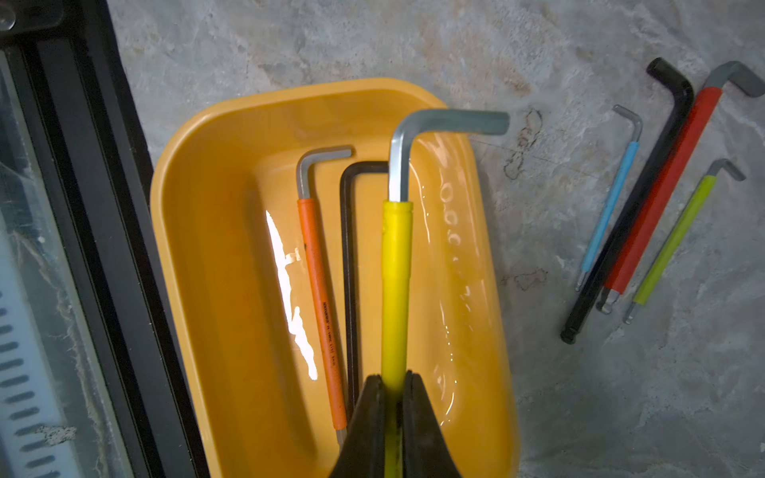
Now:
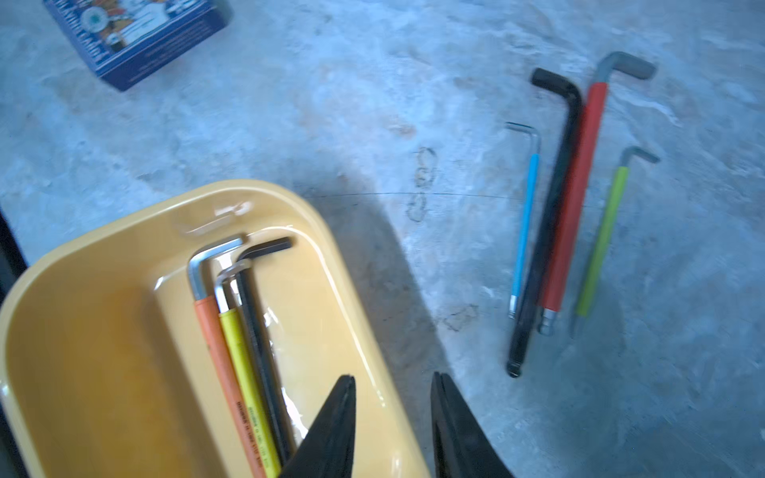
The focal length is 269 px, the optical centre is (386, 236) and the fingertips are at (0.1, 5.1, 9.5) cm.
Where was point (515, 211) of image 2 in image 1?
[602, 193]
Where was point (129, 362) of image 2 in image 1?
[235, 239]
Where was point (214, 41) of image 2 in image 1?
out of view
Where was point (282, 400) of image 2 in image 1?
[358, 312]
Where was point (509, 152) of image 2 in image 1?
[610, 134]
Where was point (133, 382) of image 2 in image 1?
[236, 257]
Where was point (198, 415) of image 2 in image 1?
[281, 307]
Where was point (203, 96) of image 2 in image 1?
[336, 1]
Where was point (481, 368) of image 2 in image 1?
[537, 329]
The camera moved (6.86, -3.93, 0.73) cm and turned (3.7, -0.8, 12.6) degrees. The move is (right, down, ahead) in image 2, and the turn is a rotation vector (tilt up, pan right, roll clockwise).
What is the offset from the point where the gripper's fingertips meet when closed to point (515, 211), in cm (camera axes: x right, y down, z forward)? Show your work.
Match in image 1: (602, 193)
Lens distortion: small
Without the rotation = (602, 193) rotated by (-3.7, 0.8, -12.6) degrees = (592, 164)
Shift in x = 592 - 515 = 77 px
Pixels from centre = 592 - 386 = 206 px
Depth = (focal length * move right - pixels from centre * move ahead) / shift = (269 * 6.86 - 206 * 0.73) / 77 = (1845.34 - 150.38) / 77 = 1694.96 / 77 = 22.0 cm
Right of the camera ~ 10.6 cm
Down from the camera ~ -1.9 cm
From the fingertips = (right, down, depth) - fingertips = (10.6, -1.9, 22.0) - (0.1, 5.1, 9.5) = (10.5, -7.0, 12.5) cm
Between the fingers? no
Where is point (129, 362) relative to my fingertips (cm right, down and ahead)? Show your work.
Match in image 1: (235, 239)
Lens distortion: small
Without the rotation = (235, 239) rotated by (-3.7, 0.8, -12.6) degrees = (245, 289)
Shift in x = 245 - 129 = 116 px
Pixels from centre = 245 - 386 = -141 px
Depth = (focal length * move right - pixels from centre * move ahead) / shift = (269 * 6.86 - (-141) * 0.73) / 116 = (1845.34 - (-102.93)) / 116 = 1948.27 / 116 = 16.8 cm
Right of the camera ~ -16.2 cm
Down from the camera ~ 7.3 cm
From the fingertips = (right, down, depth) - fingertips = (-16.2, 7.3, 16.8) - (0.1, 5.1, 9.5) = (-16.3, 2.2, 7.3) cm
Between the fingers? no
